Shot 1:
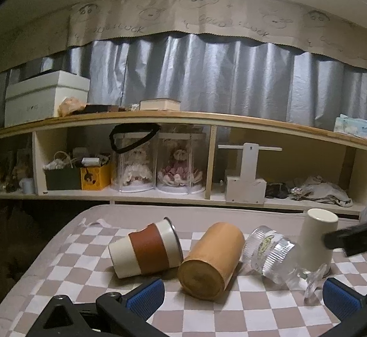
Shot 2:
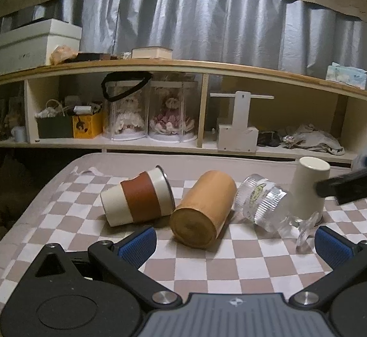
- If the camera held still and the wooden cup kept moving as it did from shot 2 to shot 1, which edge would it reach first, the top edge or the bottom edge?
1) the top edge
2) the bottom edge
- 2) the bottom edge
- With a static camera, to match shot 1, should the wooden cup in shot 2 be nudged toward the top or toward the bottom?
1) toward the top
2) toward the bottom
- 2) toward the bottom
